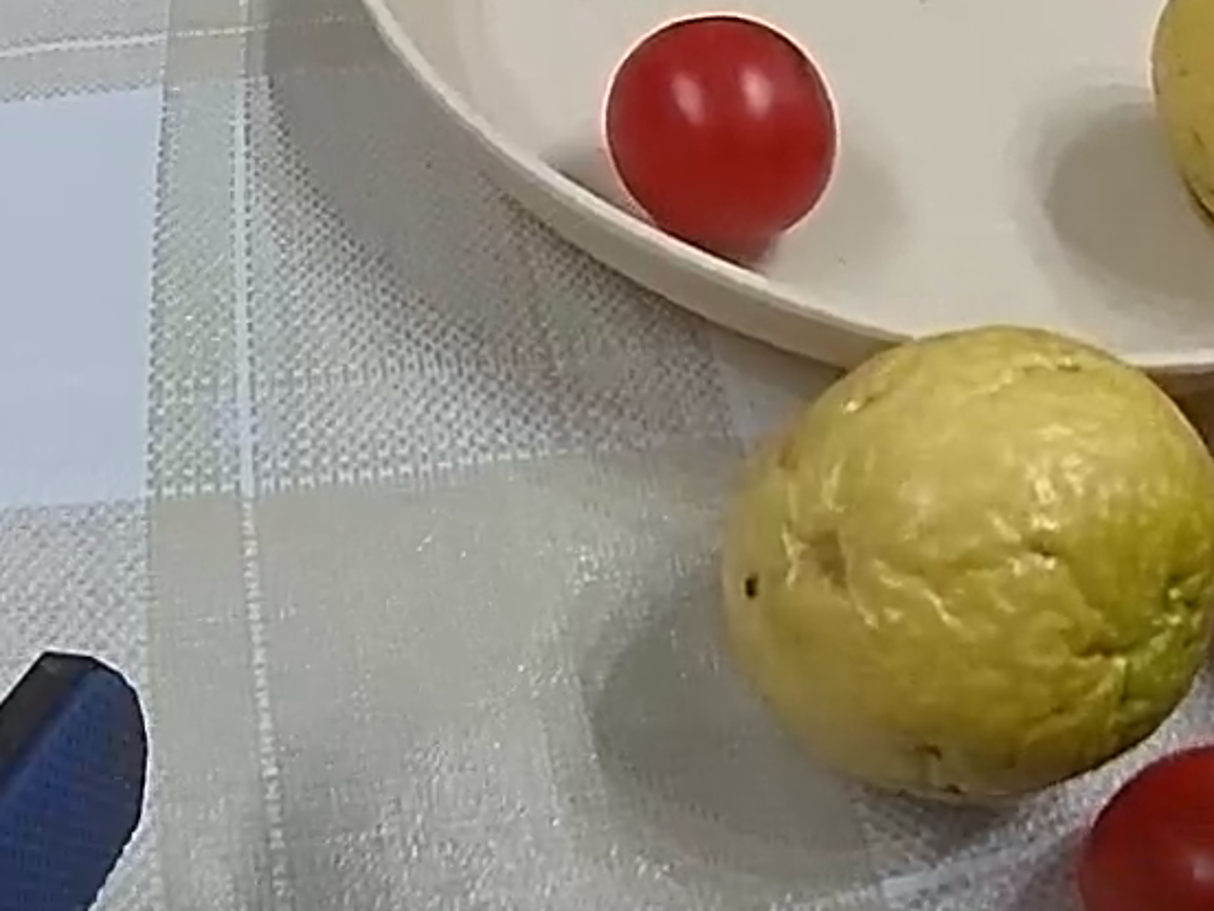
- depth reading for the plate located at (975, 34): 27.1 cm.
- the wrinkled yellow-green fruit located at (975, 560) depth (from camera): 13.4 cm.
- the wrinkled yellow-green fruit located at (975, 560) width, estimated: 5.7 cm.
